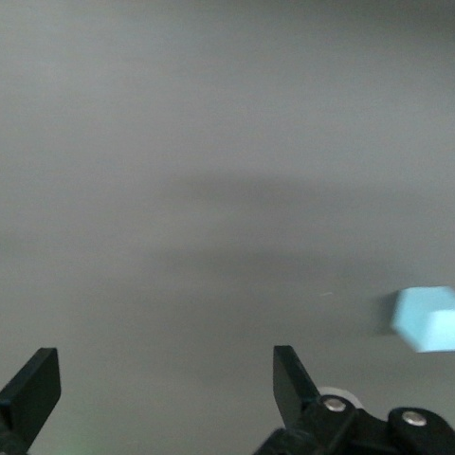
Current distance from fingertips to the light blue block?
44.3 centimeters.
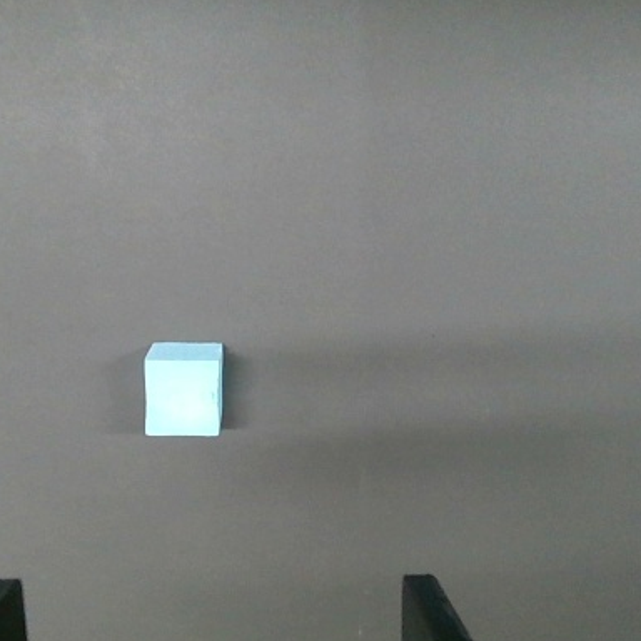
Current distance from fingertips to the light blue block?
34.0 centimeters.
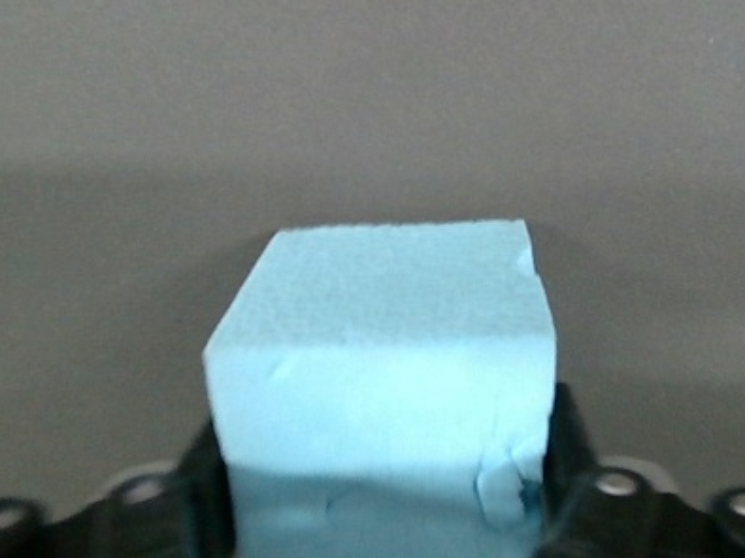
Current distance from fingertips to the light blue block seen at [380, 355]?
4.8 centimeters.
